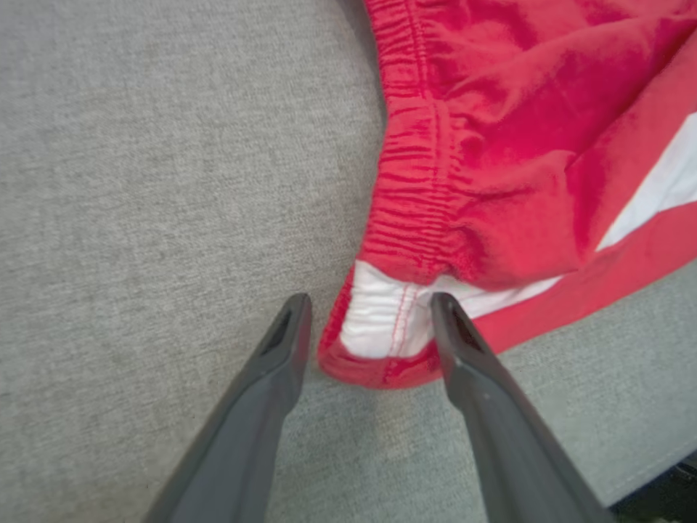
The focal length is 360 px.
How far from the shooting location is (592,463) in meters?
0.124

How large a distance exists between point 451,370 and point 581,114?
10.9cm

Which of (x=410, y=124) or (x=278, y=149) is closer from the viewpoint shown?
(x=410, y=124)

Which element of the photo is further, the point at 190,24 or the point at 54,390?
the point at 190,24

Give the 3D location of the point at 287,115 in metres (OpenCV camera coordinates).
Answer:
(-0.022, -0.053, 0.134)

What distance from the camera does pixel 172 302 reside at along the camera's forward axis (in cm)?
11.1

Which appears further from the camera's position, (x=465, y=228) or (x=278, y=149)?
(x=278, y=149)

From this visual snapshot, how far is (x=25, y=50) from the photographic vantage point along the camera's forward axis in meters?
0.128

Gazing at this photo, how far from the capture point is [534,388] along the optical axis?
0.416 ft

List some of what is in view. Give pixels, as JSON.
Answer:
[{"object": "garment", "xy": [534, 145]}]

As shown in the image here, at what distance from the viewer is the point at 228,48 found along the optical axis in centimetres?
13.9

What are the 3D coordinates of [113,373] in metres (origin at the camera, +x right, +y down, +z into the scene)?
(-0.067, 0.032, 0.104)

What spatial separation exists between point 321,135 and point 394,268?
0.226 ft

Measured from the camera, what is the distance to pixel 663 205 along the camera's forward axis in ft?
0.419

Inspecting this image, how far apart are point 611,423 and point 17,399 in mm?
200

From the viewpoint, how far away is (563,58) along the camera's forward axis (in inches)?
4.31

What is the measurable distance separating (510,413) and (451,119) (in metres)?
0.077

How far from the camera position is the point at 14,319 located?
0.342 feet
